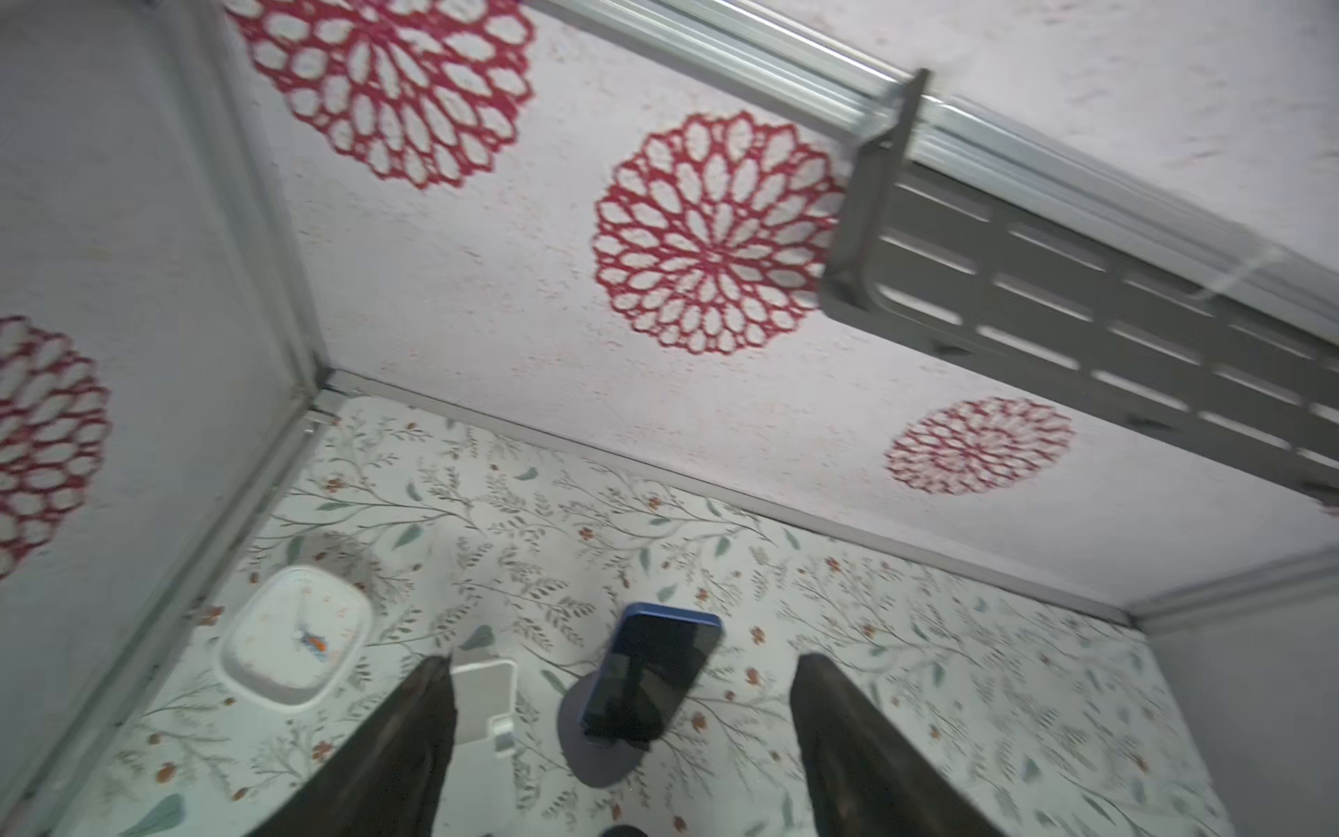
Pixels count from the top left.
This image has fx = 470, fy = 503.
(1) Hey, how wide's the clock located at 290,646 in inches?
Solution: 4
